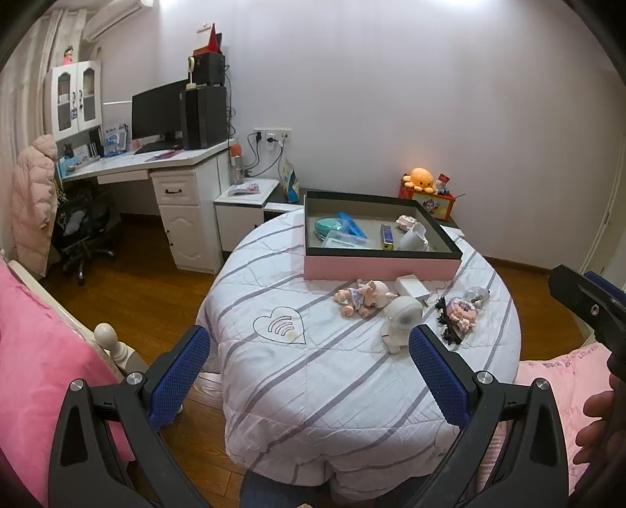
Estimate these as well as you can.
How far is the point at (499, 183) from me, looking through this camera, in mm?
1289 millimeters.
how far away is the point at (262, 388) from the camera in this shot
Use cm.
23.8 centimeters.
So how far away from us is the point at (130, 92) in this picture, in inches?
47.3 inches.
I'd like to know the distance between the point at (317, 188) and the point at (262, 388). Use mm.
1459 millimeters.
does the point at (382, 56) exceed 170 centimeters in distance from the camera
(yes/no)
No.
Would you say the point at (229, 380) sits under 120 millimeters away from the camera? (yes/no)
No.
